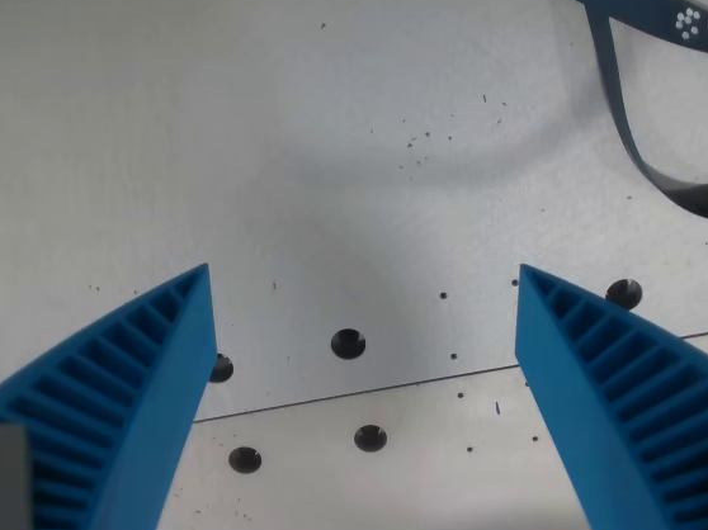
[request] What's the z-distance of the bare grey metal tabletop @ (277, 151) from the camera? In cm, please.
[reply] approximately 35.0 cm
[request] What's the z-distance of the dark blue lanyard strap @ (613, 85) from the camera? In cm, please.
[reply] approximately 33.8 cm
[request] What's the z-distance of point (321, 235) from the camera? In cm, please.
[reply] approximately 36.8 cm
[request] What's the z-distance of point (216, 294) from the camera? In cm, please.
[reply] approximately 38.1 cm
